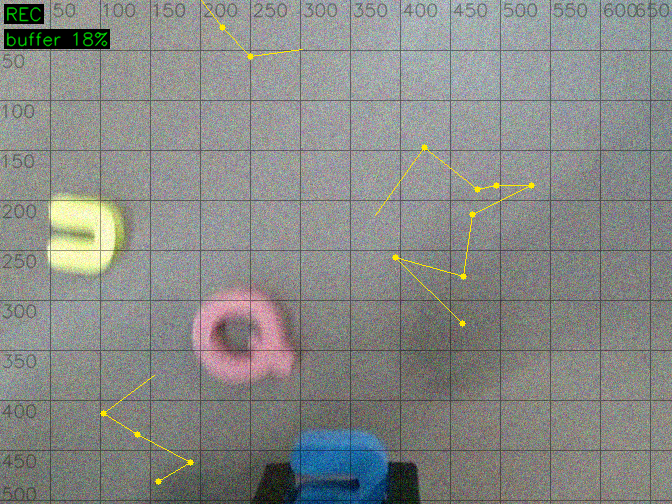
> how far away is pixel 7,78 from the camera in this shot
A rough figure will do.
approx. 226mm
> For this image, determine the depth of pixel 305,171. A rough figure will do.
approx. 220mm
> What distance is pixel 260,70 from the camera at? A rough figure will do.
approx. 217mm
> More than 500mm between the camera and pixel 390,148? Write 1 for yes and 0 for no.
0
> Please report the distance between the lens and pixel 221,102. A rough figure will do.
approx. 220mm
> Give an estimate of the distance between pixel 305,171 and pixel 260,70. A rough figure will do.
approx. 38mm
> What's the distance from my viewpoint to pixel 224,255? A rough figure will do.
approx. 227mm
